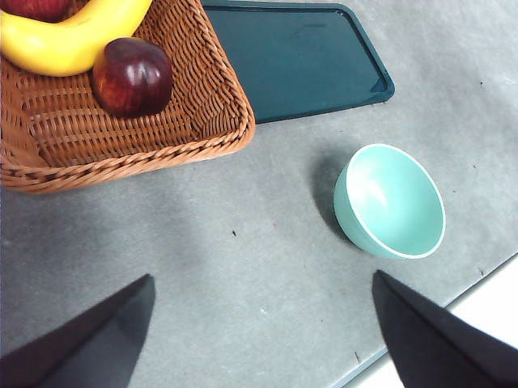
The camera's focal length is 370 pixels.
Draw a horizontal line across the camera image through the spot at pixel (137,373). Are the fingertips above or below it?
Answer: above
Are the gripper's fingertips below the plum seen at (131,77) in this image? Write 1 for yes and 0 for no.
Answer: 1
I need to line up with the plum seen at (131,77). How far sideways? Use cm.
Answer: 10.1 centimetres left
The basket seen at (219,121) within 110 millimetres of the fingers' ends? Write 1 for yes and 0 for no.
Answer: 0
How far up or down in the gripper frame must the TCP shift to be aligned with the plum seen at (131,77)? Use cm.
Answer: 5.7 centimetres up
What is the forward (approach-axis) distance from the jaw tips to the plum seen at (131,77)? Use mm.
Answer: 184 millimetres
